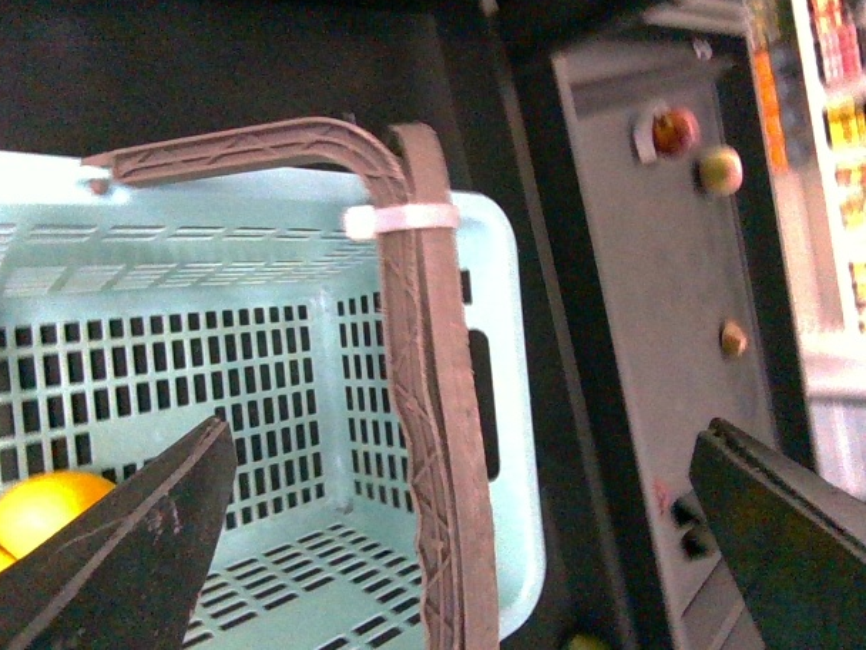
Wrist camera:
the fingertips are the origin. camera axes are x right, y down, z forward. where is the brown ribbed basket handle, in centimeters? (-0.2, -0.3, 7.7)
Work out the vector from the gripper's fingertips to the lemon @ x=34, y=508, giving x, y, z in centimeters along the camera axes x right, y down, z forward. (-22.8, 9.1, 22.7)
